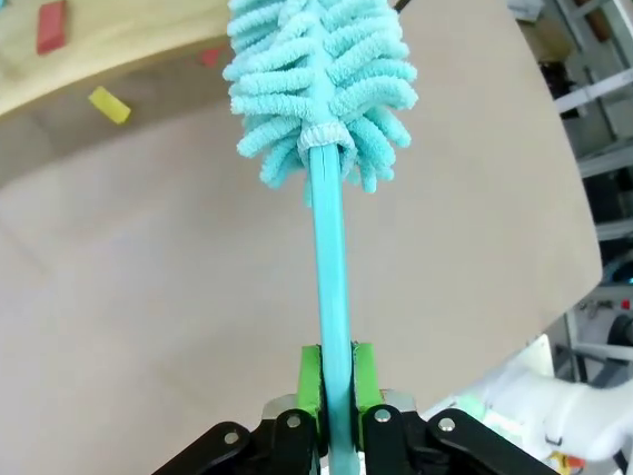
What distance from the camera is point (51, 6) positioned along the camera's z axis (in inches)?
8.24

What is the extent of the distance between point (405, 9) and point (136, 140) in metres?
0.400

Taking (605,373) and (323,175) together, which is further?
(605,373)

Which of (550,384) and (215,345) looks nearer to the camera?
(215,345)

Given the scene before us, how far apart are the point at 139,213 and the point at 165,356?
14.3 centimetres

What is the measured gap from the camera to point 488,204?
19.97 inches

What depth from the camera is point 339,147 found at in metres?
0.134

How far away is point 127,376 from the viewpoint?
0.351 metres

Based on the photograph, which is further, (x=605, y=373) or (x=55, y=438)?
(x=605, y=373)

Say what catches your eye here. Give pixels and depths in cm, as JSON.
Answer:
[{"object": "teal handle", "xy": [332, 278], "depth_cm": 12.4}]

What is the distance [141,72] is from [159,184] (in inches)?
5.07

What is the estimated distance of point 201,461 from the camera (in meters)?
0.091

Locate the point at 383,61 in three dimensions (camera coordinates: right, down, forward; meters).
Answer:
(0.023, -0.061, 0.131)

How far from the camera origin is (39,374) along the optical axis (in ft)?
1.053

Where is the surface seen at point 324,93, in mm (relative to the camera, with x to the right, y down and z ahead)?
(3, -47, 126)

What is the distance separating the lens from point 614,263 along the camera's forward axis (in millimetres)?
1695

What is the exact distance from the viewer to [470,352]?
1.563 feet

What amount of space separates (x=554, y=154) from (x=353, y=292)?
419 millimetres
